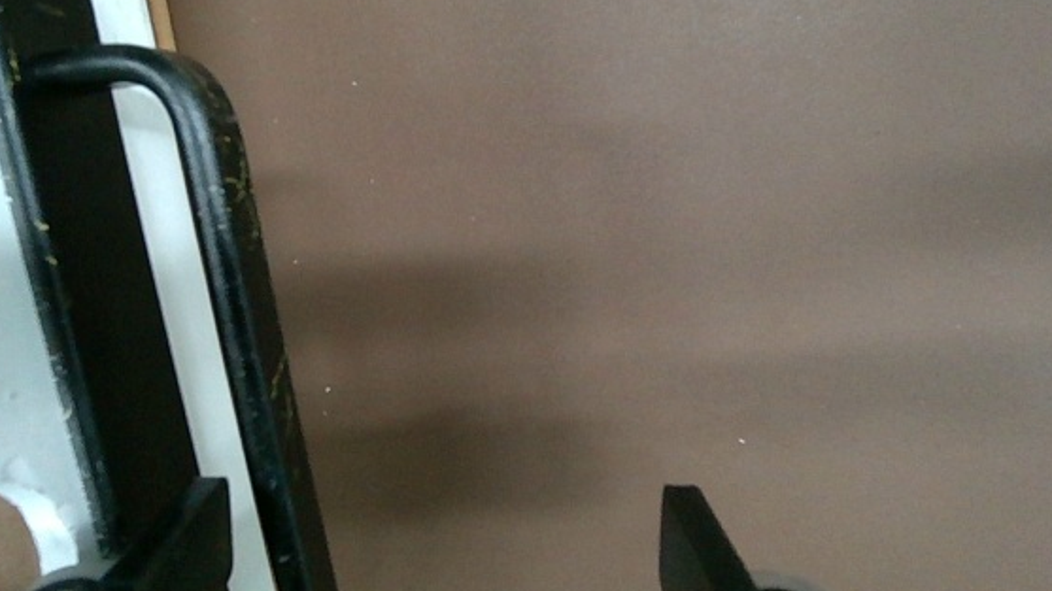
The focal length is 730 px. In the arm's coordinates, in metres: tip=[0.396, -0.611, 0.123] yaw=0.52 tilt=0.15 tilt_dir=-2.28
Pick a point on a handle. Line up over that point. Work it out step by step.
Handle: pixel (240, 337)
Spot straight below the gripper: (514, 360)
Error right in the image ≈ -0.028 m
Error up in the image ≈ 0.053 m
Image right, in the arm's axes = (cos(yaw), sin(yaw)) = (cos(0.52), sin(0.52)) = (0.868, 0.497)
Image up, in the arm's axes = (-sin(yaw), cos(yaw)) = (-0.497, 0.868)
Move = error right · image right + error up · image up = -0.028 · (0.868, 0.497) + 0.053 · (-0.497, 0.868) = (-0.051, 0.032) m
New position = tip + move = (0.396, -0.611) + (-0.051, 0.032) = (0.345, -0.579) m
Length of the move = √((-0.051)² + 0.032²) = 0.060 m
Lined up to begin with (within 0.02 m)? 0.060 ≥ 0.02, so no
